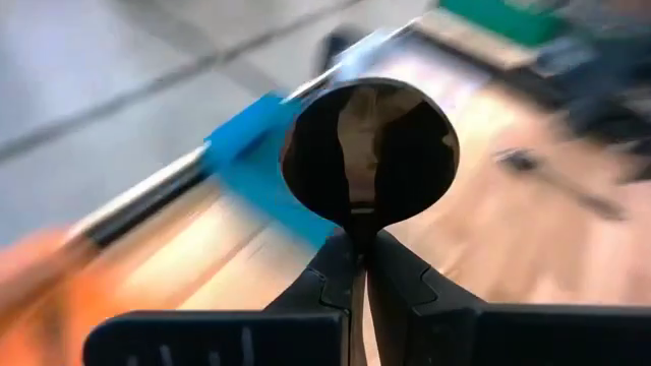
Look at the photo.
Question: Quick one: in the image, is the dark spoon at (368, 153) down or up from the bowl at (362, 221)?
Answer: up

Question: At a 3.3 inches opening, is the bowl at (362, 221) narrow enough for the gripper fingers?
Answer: Yes.

